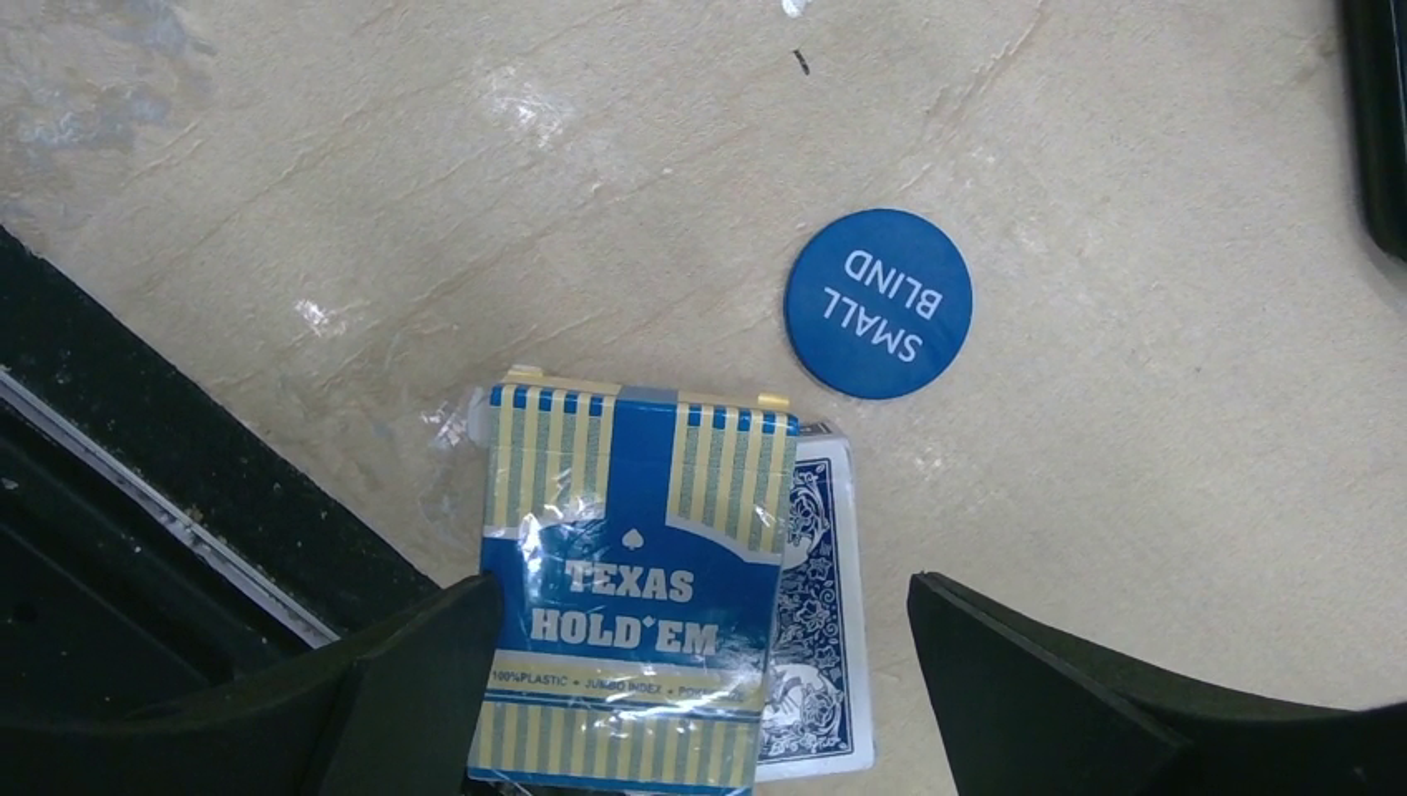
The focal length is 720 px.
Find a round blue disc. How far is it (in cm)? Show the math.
Location: (881, 282)
Edges: (836, 389), (922, 217)
Size in pixels = √((922 − 836)² + (389 − 217)²) = 192 px
Physical size ≈ 4.9 cm
Distance from the camera = focal length × physical size ÷ size in pixels = 720 × 4.9 ÷ 192 = 18.4 cm
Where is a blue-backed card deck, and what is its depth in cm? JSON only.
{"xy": [818, 728], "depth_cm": 18.7}
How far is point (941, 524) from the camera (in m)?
0.200
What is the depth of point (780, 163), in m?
0.183
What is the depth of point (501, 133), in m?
0.178
